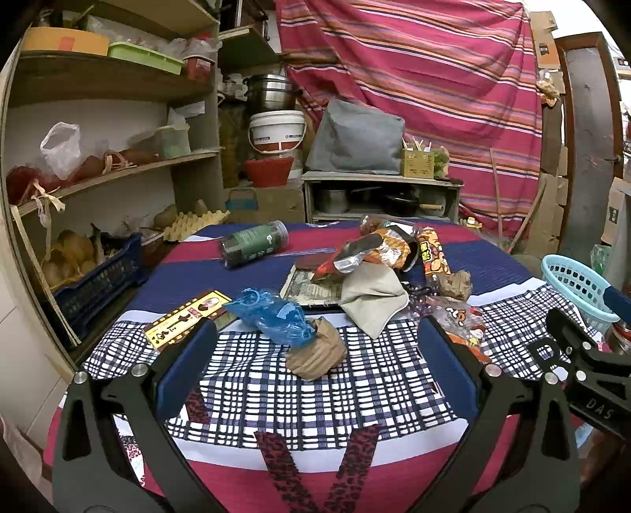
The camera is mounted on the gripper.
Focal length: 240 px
<question>how about the spot at (336, 150), is it farther than 66 cm from the camera</question>
<answer>Yep.</answer>
<question>how about the brown paper wad seen at (315, 351), is it farther than 9.2 cm from the camera</question>
<answer>Yep.</answer>
<question>how about the spot at (400, 327), is it farther than 13 cm from the camera</question>
<answer>Yep.</answer>
<question>how about the spot at (317, 45), is it farther than 200 cm from the camera</question>
<answer>Nope.</answer>
<question>how about the spot at (412, 332), is it farther than 33 cm from the camera</question>
<answer>Nope.</answer>
<question>how about the spot at (141, 266), is it farther than 20 cm from the camera</question>
<answer>Yep.</answer>
<question>I'd like to know the distance between the brown paper wad seen at (315, 351) and the spot at (284, 219). Round it.</question>
<answer>Somewhere around 84 cm.</answer>
